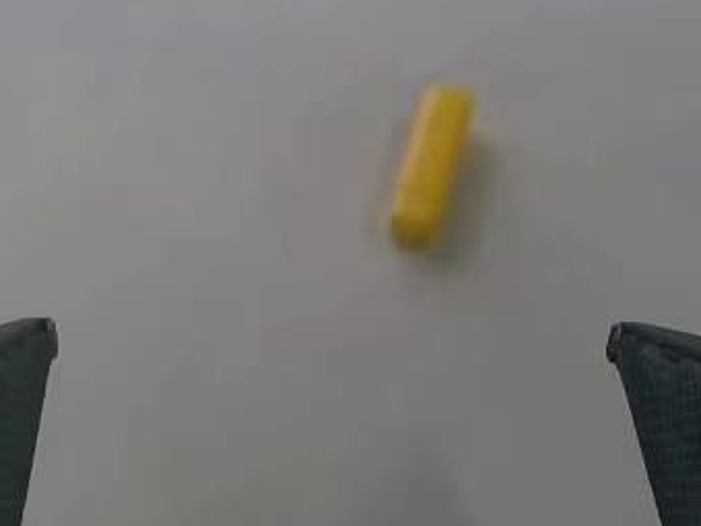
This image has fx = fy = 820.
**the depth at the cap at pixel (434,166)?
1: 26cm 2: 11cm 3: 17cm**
3

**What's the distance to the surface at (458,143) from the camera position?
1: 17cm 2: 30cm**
1

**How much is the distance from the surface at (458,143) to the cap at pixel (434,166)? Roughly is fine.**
1cm

